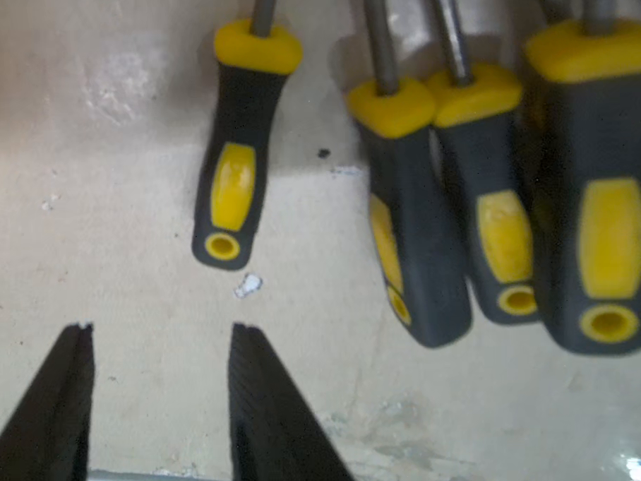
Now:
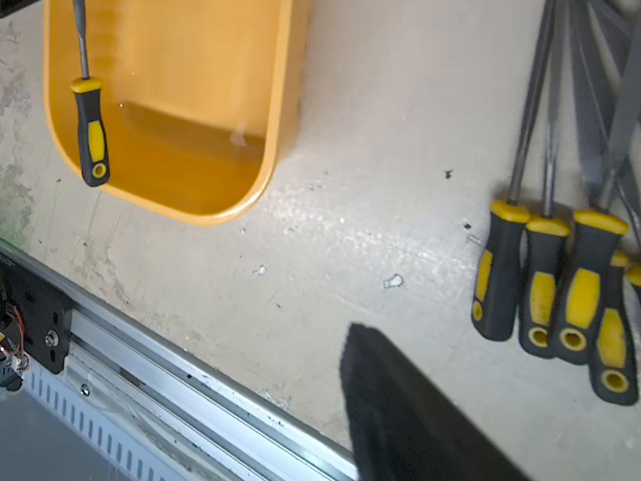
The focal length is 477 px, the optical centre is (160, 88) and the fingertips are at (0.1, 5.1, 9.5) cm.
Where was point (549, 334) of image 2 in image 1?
[548, 313]
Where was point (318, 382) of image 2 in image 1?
[215, 438]
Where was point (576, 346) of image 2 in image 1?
[620, 332]
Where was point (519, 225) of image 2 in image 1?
[420, 132]
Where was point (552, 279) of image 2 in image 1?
[516, 202]
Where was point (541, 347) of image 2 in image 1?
[525, 315]
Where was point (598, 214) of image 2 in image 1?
[590, 39]
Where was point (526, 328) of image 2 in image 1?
[491, 295]
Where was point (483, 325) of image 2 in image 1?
[418, 331]
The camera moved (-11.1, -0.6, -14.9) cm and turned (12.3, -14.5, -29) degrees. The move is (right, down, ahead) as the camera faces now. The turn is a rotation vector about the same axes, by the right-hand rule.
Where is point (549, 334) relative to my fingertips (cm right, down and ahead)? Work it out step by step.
Match in image 1: (548, 313)
Lens distortion: small
With the camera's turn undone = (548, 313) rotated by (-12.3, 14.5, 29) degrees = (630, 852)
Disparity in y = 852 - 334 = 518 px
Pixels from centre = 852 - 88 = 764 px
Depth = (focal length * move down - pixels from centre * move ahead) / disparity = (477 * (-0.6) - 764 * (-14.9)) / 518 = (-286.2 - (-11383.6)) / 518 = 11097.4 / 518 = 21.4 cm
Right of the camera ~ 17.6 cm
Down from the camera ~ 10.3 cm
From the fingertips = (right, down, depth) - fingertips = (17.6, 10.3, 21.4) - (0.1, 5.1, 9.5) = (17.5, 5.2, 11.9) cm
Would the fingertips close on that exact spot? no
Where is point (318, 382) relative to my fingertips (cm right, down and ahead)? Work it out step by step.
Match in image 1: (215, 438)
Lens distortion: small
With the camera's turn undone = (215, 438) rotated by (-12.3, 14.5, 29) degrees = (109, 642)
Disparity in y = 642 - 382 = 260 px
Pixels from centre = 642 - 88 = 554 px
Depth = (focal length * move down - pixels from centre * move ahead) / disparity = (477 * (-0.6) - 554 * (-14.9)) / 260 = (-286.2 - (-8254.6)) / 260 = 7968.4 / 260 = 30.6 cm
Right of the camera ~ 10.1 cm
Down from the camera ~ 17.6 cm
From the fingertips = (right, down, depth) - fingertips = (10.1, 17.6, 30.6) - (0.1, 5.1, 9.5) = (10.0, 12.5, 21.1) cm
Would the fingertips close on that exact spot? no
